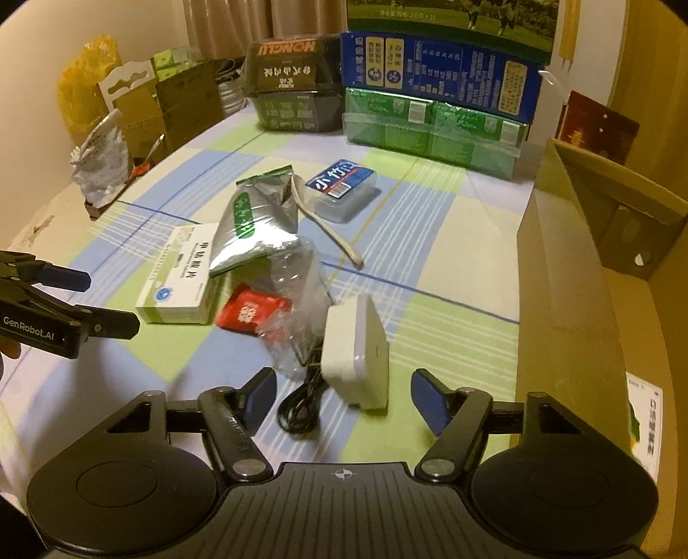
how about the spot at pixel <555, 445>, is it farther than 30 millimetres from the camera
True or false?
True
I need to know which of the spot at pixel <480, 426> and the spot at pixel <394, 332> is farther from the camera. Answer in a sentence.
Between the spot at pixel <394, 332> and the spot at pixel <480, 426>, the one that lies farther from the camera is the spot at pixel <394, 332>.
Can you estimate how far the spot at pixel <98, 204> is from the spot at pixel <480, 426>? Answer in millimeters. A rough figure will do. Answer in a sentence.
Between the spot at pixel <480, 426> and the spot at pixel <98, 204>, the distance is 1203 millimetres.
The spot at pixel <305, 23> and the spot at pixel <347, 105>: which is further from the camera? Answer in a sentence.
In terms of distance to the camera, between the spot at pixel <305, 23> and the spot at pixel <347, 105> the larger belongs to the spot at pixel <305, 23>.
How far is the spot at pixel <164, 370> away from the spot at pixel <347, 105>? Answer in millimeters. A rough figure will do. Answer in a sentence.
The spot at pixel <347, 105> lies at a distance from the spot at pixel <164, 370> of about 419 millimetres.
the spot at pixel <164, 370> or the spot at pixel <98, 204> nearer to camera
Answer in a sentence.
Of the spot at pixel <164, 370> and the spot at pixel <98, 204>, the one in front from the camera's view is the spot at pixel <164, 370>.
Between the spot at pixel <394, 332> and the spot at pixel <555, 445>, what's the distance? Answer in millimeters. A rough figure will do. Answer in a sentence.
The spot at pixel <394, 332> and the spot at pixel <555, 445> sit about 200 millimetres from each other.
